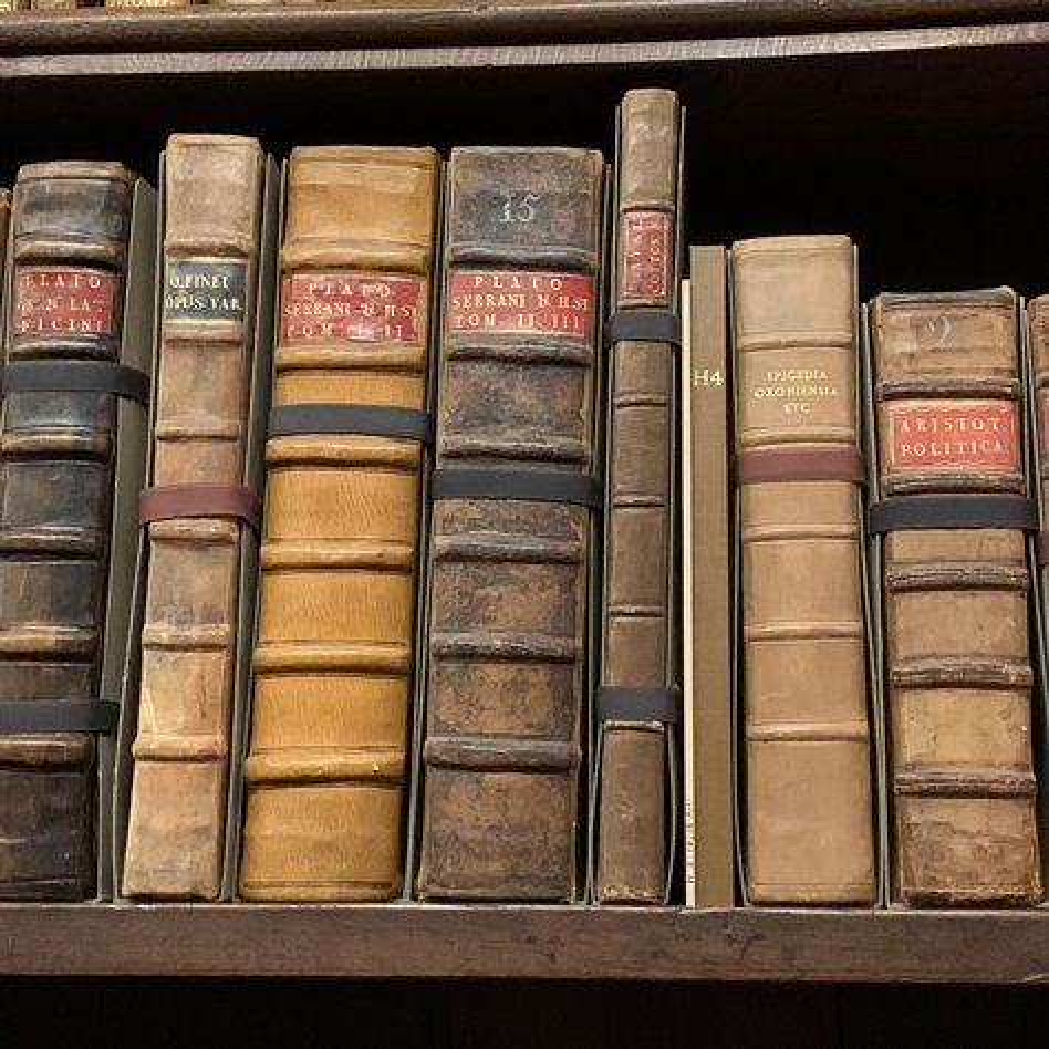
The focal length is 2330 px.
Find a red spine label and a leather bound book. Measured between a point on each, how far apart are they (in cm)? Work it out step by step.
Red spine label: pixel (521, 304), depth ≈ 106.1 cm
Leather bound book: pixel (642, 514), depth ≈ 103.9 cm
Difference in the image plane ≈ 11.0 cm
Depth difference = 106.1 − 103.9 = 2.2 cm
Total distance = √(difference in the image plane² + depth difference²) = √(11.0² + 2.2²) = 11.2 cm
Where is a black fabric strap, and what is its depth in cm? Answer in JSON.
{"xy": [516, 485], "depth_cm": 104.4}
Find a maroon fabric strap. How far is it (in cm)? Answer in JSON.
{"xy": [797, 465], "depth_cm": 104.8}
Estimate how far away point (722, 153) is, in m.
1.241
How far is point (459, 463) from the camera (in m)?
1.049
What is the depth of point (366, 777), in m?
1.024
